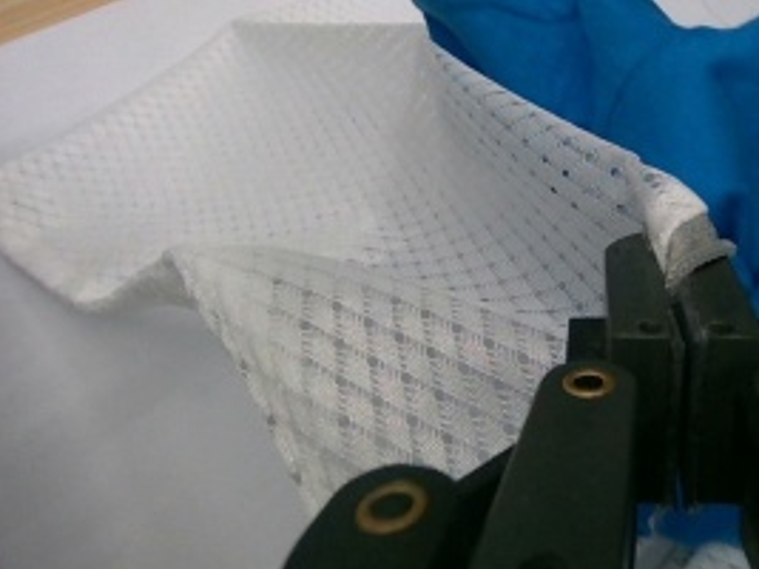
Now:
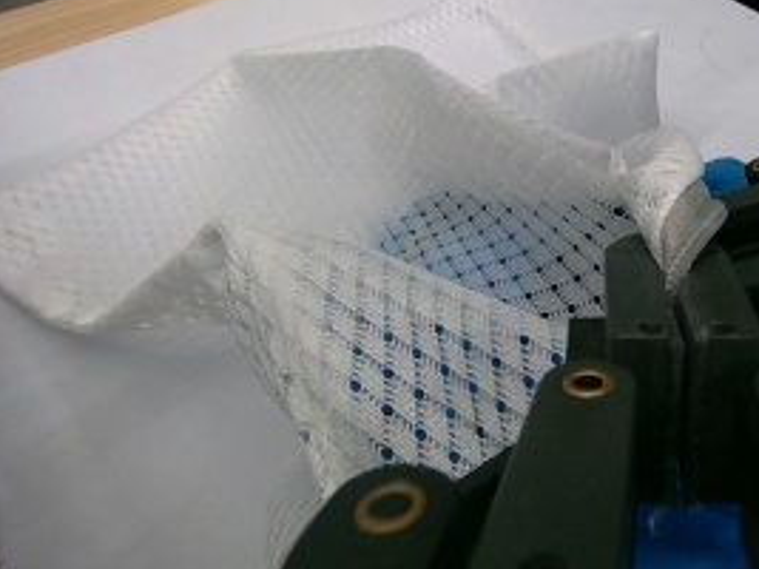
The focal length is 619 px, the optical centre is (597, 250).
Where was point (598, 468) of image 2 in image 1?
on the gripper
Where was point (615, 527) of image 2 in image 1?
on the gripper
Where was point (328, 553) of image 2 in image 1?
on the gripper
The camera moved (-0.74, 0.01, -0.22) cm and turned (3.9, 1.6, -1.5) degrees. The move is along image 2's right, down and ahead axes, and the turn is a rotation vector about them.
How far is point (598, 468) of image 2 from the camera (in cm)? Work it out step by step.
Match in image 1: it moves with the camera, so can't triangulate
Depth ≈ 5.8 cm
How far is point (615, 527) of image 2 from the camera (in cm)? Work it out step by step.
Match in image 1: it moves with the camera, so can't triangulate
Depth ≈ 5.1 cm
